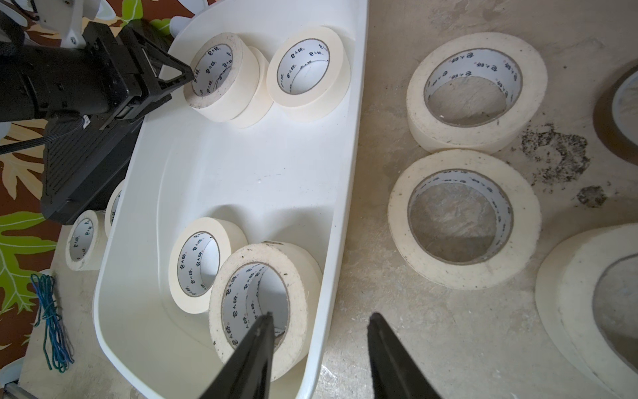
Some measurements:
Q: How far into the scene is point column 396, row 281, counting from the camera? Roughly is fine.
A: 24 cm
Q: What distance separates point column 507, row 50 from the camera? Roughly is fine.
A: 21 cm
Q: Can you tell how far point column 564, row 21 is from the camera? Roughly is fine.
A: 23 cm
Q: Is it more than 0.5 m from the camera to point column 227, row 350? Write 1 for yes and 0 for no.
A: 0
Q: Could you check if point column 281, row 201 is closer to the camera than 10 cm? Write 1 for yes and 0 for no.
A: 0
